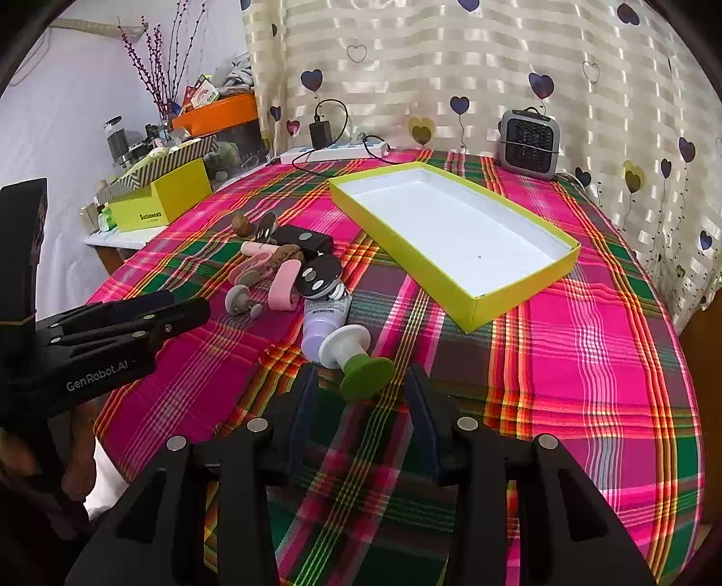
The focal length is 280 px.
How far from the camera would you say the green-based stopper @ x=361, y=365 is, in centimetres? Estimated at 13.7 centimetres.
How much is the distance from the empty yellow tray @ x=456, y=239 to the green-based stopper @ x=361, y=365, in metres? I get 0.190 metres.
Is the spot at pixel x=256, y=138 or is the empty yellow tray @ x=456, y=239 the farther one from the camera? The spot at pixel x=256, y=138 is farther.
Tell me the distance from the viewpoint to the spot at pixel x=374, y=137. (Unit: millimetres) Somewhere near 578 millimetres.
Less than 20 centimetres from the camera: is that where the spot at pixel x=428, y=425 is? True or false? True
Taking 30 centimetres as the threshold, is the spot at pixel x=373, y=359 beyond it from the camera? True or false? False
